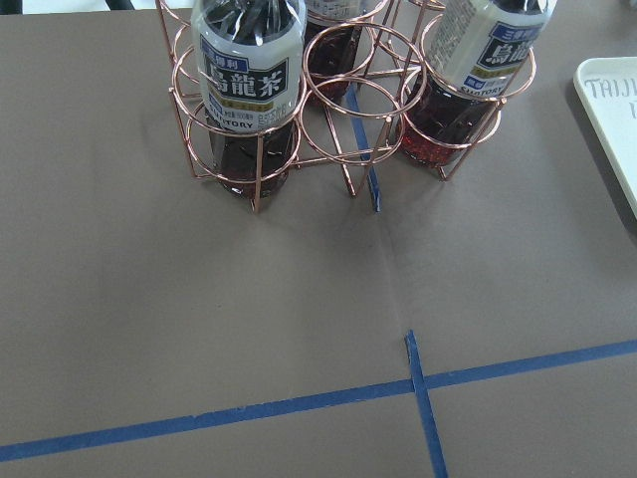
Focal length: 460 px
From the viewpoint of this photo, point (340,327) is thirty-six centimetres away.
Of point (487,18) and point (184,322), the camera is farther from point (184,322).
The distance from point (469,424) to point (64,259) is thirty-three centimetres.
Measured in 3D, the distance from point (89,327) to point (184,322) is seven centimetres.
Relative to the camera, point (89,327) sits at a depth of thirty-four centimetres.
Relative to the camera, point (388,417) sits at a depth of thirty-four centimetres.
